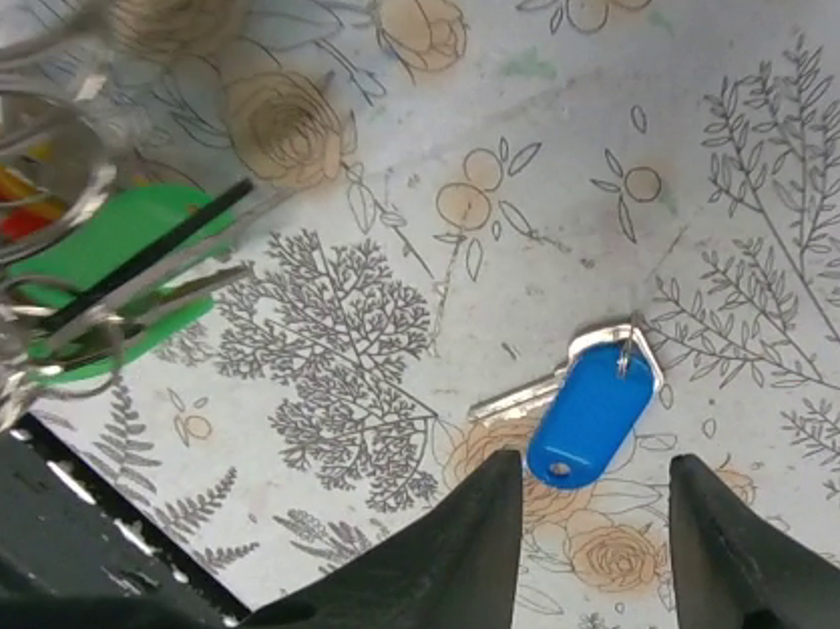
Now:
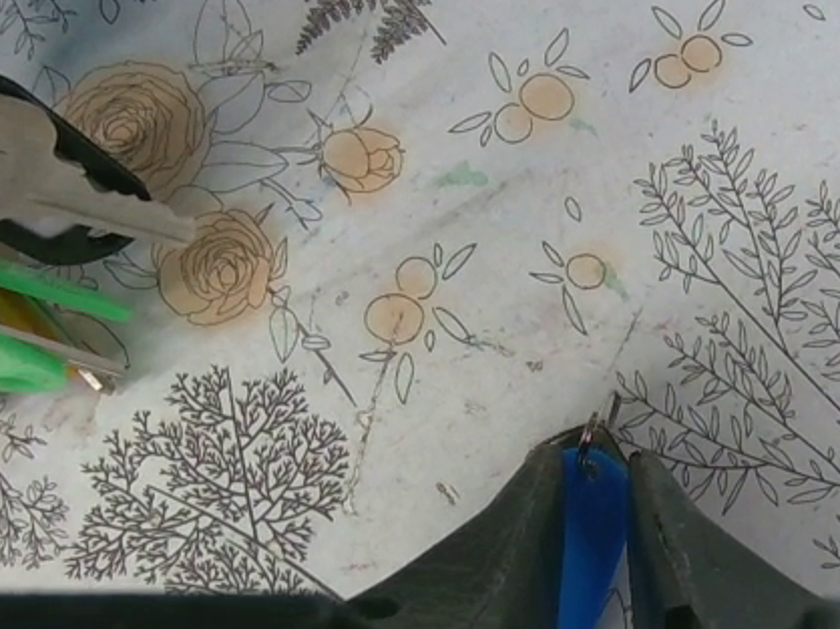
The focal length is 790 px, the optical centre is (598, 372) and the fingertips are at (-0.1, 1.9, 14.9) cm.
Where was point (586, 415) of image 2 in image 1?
[627, 309]
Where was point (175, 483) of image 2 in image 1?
[289, 319]
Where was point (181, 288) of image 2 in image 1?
[257, 152]
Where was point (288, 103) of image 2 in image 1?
out of view
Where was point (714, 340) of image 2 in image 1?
[744, 261]
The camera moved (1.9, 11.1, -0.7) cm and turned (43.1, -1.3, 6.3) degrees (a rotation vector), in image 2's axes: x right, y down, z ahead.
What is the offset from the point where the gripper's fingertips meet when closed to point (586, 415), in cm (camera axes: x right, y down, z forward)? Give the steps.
In image 1: (627, 309)
Lens distortion: small
With the camera's turn undone = (627, 309) rotated by (-43.1, 1.3, -6.3) degrees = (688, 995)
Shift in y = 995 - 415 = 580 px
Pixels from centre = 995 - 372 = 623 px
Depth = (focal length · move down - pixels from centre · move ahead) / shift = (790 · 11.1 - 623 · (-0.7)) / 580 = (8769 - (-436.1)) / 580 = 9205.1 / 580 = 15.9 cm
Right of the camera = (x - centre x) · depth / focal length = (586 - 598) · 15.9 / 790 = -0.2 cm
Down from the camera = (y - centre y) · depth / focal length = (415 - 372) · 15.9 / 790 = 0.9 cm
From the fingertips = (right, down, depth) - fingertips = (-0.2, 0.9, 15.9) - (-0.1, 1.9, 14.9) = (-0.1, -1.0, 1.0) cm
Between the fingers? maybe
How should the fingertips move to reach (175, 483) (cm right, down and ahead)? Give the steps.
In image 1: (289, 319)
Lens distortion: small
With the camera's turn undone = (289, 319) rotated by (-43.1, 1.3, -6.3) degrees = (254, 1065)
Shift in y = 1065 - 483 = 582 px
Pixels from centre = 1065 - 372 = 693 px
Depth = (focal length · move down - pixels from centre · move ahead) / shift = (790 · 11.1 - 693 · (-0.7)) / 582 = (8769 - (-485.1)) / 582 = 9254.1 / 582 = 15.9 cm
Right of the camera = (x - centre x) · depth / focal length = (175 - 598) · 15.9 / 790 = -8.5 cm
Down from the camera = (y - centre y) · depth / focal length = (483 - 372) · 15.9 / 790 = 2.2 cm
From the fingertips = (right, down, depth) - fingertips = (-8.5, 2.2, 15.9) - (-0.1, 1.9, 14.9) = (-8.4, 0.3, 1.0) cm
Between the fingers? no
